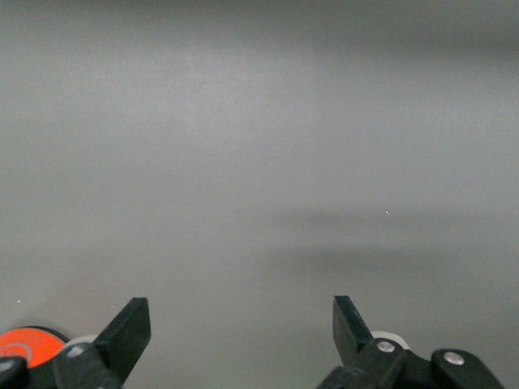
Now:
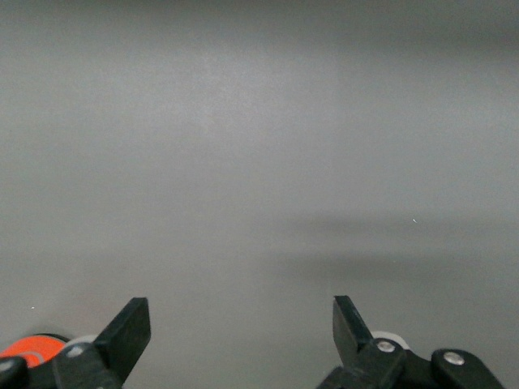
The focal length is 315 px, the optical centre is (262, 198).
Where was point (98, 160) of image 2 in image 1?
[83, 156]
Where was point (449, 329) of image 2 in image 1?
[419, 313]
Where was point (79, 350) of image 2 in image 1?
on the gripper
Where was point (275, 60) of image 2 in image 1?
[256, 59]
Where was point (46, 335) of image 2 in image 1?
[34, 327]
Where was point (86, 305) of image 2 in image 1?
[73, 297]
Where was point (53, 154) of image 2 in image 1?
[37, 149]
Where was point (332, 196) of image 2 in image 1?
[311, 190]
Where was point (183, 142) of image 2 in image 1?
[168, 138]
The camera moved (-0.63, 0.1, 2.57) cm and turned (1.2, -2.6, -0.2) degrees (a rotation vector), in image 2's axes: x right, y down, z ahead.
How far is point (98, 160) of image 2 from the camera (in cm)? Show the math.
Same point in image 1: (83, 156)
Lens distortion: small
With the camera's turn undone = (83, 156) rotated by (-1.2, 2.6, 0.2) degrees = (102, 163)
Disparity in x = 102 - 98 = 4 px, too small to triangulate
Depth ~ 54.4 cm
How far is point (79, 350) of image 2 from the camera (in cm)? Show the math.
Same point in image 1: it moves with the camera, so can't triangulate
Depth ~ 10.5 cm
